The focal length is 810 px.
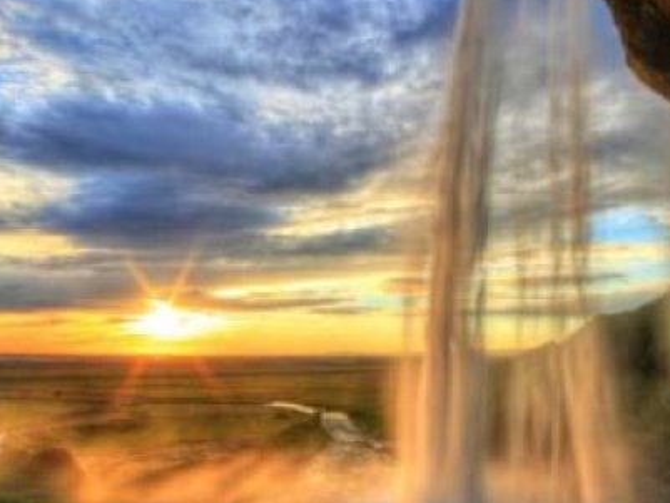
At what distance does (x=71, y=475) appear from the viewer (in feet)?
102

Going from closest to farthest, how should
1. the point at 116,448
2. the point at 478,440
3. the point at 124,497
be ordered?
the point at 478,440, the point at 124,497, the point at 116,448

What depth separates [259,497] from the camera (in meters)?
31.8

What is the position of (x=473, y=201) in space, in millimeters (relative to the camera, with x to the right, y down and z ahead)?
(5089, -1834, 29505)

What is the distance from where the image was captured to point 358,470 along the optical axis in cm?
3950

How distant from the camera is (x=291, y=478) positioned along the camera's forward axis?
122 ft

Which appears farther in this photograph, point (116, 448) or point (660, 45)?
point (116, 448)

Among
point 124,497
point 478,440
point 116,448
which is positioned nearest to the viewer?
point 478,440

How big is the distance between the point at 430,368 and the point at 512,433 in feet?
74.4

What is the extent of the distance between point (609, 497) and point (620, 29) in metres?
18.0

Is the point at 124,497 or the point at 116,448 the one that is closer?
the point at 124,497

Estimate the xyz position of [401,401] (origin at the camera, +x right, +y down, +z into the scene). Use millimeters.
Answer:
(2402, 5387, 28923)

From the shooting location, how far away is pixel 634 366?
1842 inches

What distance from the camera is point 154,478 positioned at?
3639 cm

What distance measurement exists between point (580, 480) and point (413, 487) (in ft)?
35.4

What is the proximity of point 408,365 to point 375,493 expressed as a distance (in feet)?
21.4

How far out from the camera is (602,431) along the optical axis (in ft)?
139

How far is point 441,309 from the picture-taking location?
28.6m

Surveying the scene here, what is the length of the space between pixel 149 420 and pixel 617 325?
35328 mm

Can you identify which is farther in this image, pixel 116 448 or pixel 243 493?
pixel 116 448

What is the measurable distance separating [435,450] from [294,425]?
3536cm

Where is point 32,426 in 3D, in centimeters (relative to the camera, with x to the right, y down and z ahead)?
(-2127, 1236, 5762)
